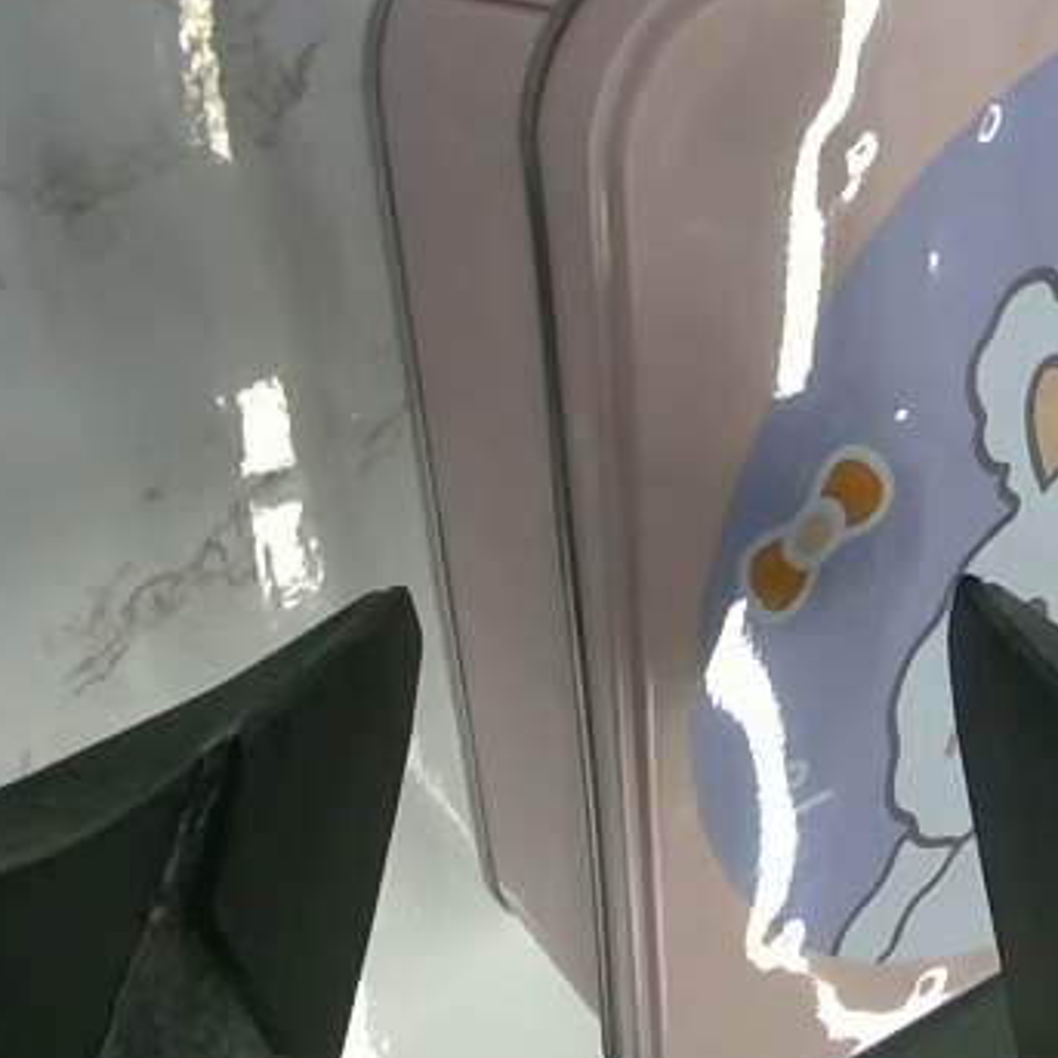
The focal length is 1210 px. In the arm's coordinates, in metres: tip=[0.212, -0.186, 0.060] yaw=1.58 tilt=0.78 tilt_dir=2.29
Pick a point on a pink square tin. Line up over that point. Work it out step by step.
Pink square tin: at (874, 245)
Where the gripper would land: (676, 618)
Gap right in the picture ≈ 0.022 m
Gap up in the picture ≈ 0.045 m
Picture right, in the arm's axes = (cos(yaw), sin(yaw)) = (cos(1.58), sin(1.58)) = (-0.009, 1.000)
Picture up, in the arm's axes = (-sin(yaw), cos(yaw)) = (-1.000, -0.009)
Move = gap right * picture right + gap up * picture up = 0.022 * (-0.009, 1.000) + 0.045 * (-1.000, -0.009) = (-0.045, 0.022) m
Target = tip + move = (0.212, -0.186) + (-0.045, 0.022) = (0.167, -0.164) m
Length of the move = sqrt((-0.045)^2 + 0.022^2) = 0.050 m
Lined up before the move (within 0.02 m)? 0.050 >= 0.02, so no
